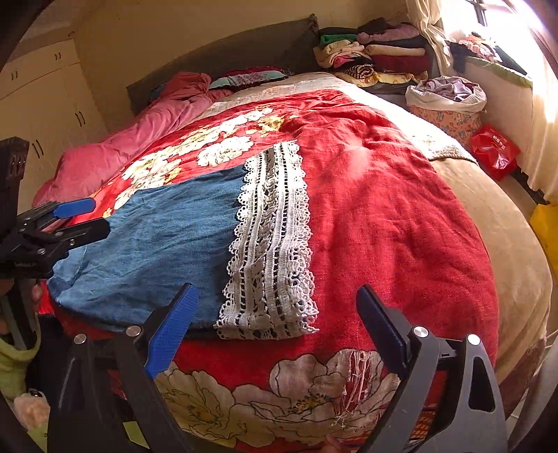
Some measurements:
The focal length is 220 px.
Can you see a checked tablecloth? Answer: no
Judging from the image, how far is the red blanket near (384,209) from the spot at (142,171)? Answer in m. Reply in plain English. (Use "not visible" if it's out of view.) Answer: The Euclidean distance from the red blanket near (384,209) to the spot at (142,171) measures 0.508 m.
So is the spot at (232,264) further from the camera than 0.2 m, would you say? Answer: no
I'm wondering how far the spot at (357,139) is from the spot at (343,256). Answer in m. Reply in plain English. Answer: The distance from the spot at (343,256) to the spot at (357,139) is 0.206 m.
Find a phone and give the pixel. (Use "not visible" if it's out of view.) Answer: not visible
